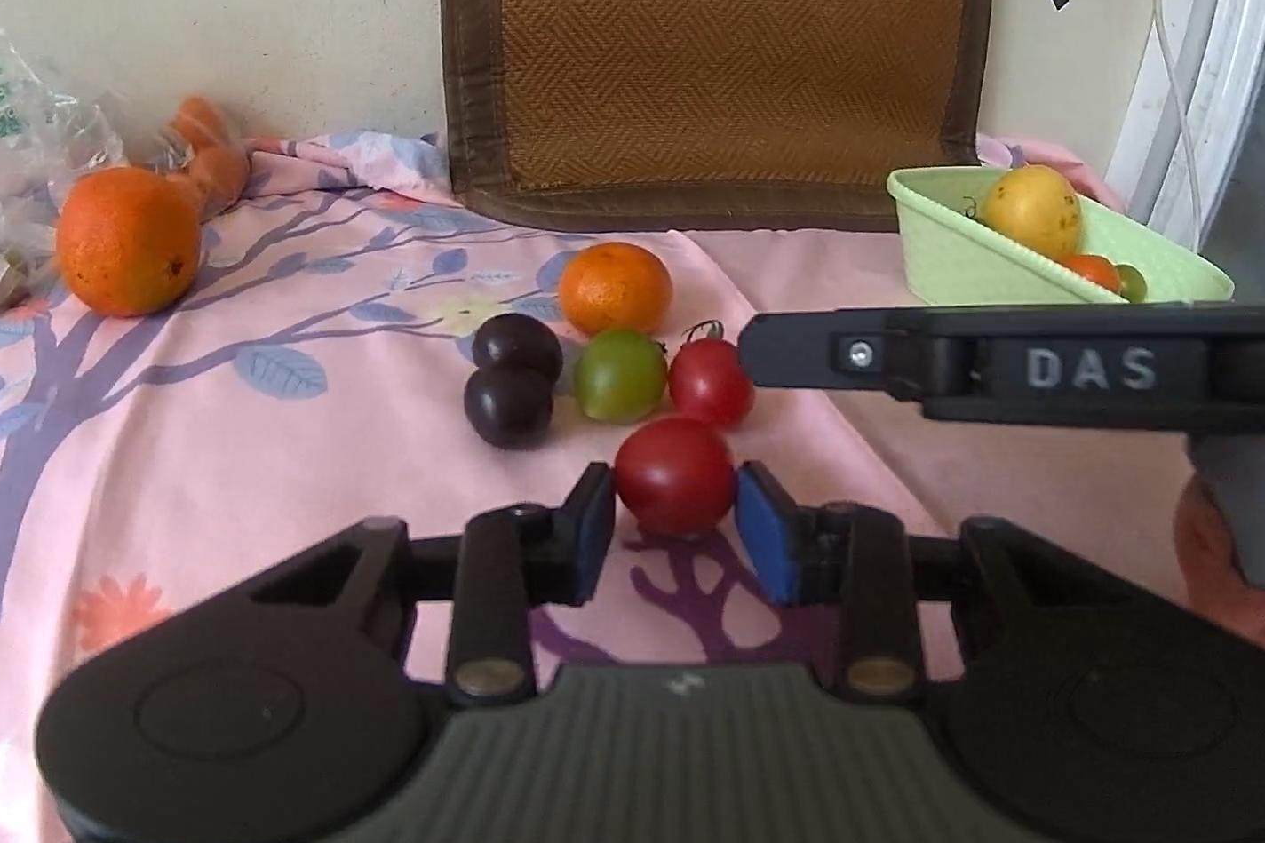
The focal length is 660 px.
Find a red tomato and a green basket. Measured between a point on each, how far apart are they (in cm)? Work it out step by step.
Red tomato: at (675, 476), depth ≈ 14.7 cm
Green basket: at (957, 260), depth ≈ 28.7 cm
Difference in the image plane ≈ 14.3 cm
Depth difference = 28.7 − 14.7 = 14.0 cm
Total distance = √(difference in the image plane² + depth difference²) = √(14.3² + 14.0²) = 20.0 cm
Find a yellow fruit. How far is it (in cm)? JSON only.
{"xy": [1030, 203], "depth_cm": 33.6}
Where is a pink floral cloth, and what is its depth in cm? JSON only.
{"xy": [142, 465], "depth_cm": 14.8}
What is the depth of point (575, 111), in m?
0.399
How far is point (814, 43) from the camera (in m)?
0.410
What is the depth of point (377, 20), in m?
0.340
